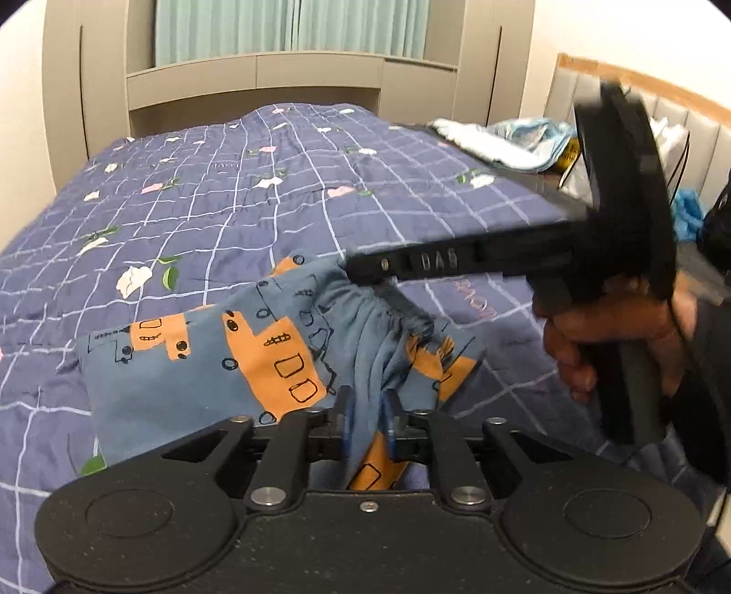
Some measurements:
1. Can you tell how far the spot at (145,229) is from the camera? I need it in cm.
The camera is 36.7 cm from the spot at (145,229).
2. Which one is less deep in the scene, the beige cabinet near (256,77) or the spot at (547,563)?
The closer one is the spot at (547,563).
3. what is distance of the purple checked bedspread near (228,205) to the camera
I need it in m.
0.430 m from the camera.
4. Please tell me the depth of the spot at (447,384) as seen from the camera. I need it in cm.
Its depth is about 19.0 cm.
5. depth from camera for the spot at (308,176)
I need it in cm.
Close to 49.4 cm.
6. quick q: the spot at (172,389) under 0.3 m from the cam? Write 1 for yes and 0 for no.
1
